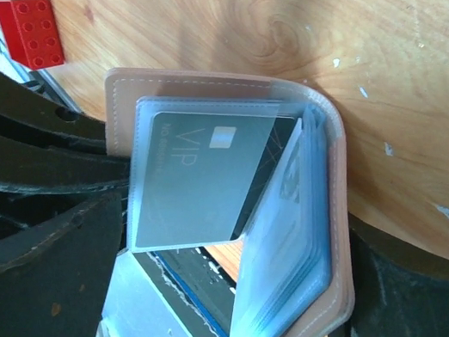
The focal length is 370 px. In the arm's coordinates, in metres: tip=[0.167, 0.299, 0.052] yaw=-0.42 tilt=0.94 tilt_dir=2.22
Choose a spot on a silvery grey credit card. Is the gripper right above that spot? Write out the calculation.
Silvery grey credit card: pixel (215, 151)
Where the gripper would land: (278, 168)
Offset right in the picture ≈ -0.001 m
Offset up in the picture ≈ 0.020 m
Picture right, in the arm's axes = (cos(yaw), sin(yaw)) = (cos(-0.42), sin(-0.42)) = (0.913, -0.408)
Picture up, in the arm's axes = (-sin(yaw), cos(yaw)) = (0.408, 0.913)
Move = offset right × picture right + offset up × picture up = -0.001 × (0.913, -0.408) + 0.020 × (0.408, 0.913) = (0.007, 0.019) m
Target = tip + move = (0.167, 0.299) + (0.007, 0.019) = (0.174, 0.318) m
Length of the move = √(0.007² + 0.019²) = 0.02025 m
Lined up (within 0.02 m)? 0.02025 ≥ 0.02, so no
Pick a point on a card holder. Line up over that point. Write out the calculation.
Card holder: pixel (132, 84)
Where the gripper would land: (278, 168)
Offset right in the picture ≈ -0.013 m
Offset up in the picture ≈ 0.049 m
Picture right, in the arm's axes = (cos(yaw), sin(yaw)) = (cos(-0.42), sin(-0.42)) = (0.913, -0.408)
Picture up, in the arm's axes = (-sin(yaw), cos(yaw)) = (0.408, 0.913)
Move = offset right × picture right + offset up × picture up = -0.013 × (0.913, -0.408) + 0.049 × (0.408, 0.913) = (0.008, 0.050) m
Target = tip + move = (0.167, 0.299) + (0.008, 0.050) = (0.175, 0.349) m
Length of the move = √(0.008² + 0.050²) = 0.051 m
Already lined up (within 0.02 m)? 0.051 ≥ 0.02, so no
